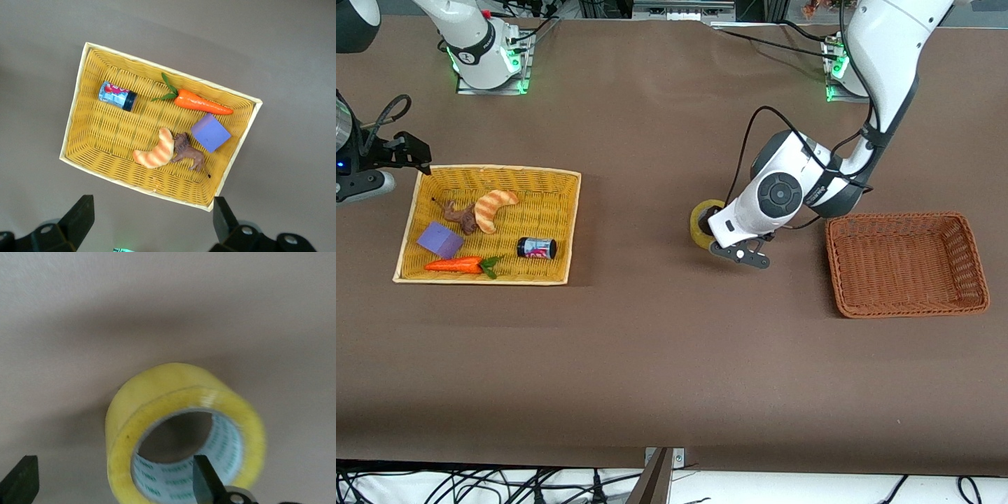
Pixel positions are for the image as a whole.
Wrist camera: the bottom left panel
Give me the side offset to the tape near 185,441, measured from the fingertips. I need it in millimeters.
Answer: right: 54 mm
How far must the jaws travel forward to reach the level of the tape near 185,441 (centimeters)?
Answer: 6 cm
